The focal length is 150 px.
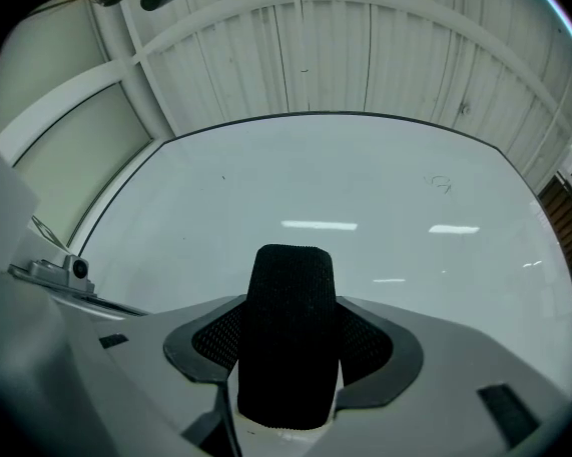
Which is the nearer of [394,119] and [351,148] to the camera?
[351,148]

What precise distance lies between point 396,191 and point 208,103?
5.921ft

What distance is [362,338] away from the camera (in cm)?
6.4

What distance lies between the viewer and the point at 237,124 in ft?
1.136

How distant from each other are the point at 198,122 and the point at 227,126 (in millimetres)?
1496

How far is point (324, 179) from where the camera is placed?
0.186 meters

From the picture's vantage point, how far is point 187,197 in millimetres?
217

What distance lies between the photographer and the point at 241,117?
127.5 centimetres

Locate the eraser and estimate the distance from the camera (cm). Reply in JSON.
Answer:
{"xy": [289, 345], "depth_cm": 7.7}

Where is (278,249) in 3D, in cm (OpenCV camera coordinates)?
(-0.5, 1.4, 10.1)

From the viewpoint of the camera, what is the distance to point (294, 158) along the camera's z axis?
0.221 metres

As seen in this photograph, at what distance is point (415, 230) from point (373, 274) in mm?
71

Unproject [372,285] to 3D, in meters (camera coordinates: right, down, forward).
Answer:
(0.072, 0.049, 0.114)

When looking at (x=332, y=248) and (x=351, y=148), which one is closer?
(x=332, y=248)

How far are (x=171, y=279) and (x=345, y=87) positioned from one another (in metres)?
1.589

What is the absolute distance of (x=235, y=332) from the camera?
0.264 ft

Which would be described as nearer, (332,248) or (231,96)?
(332,248)

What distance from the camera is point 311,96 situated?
101.6cm
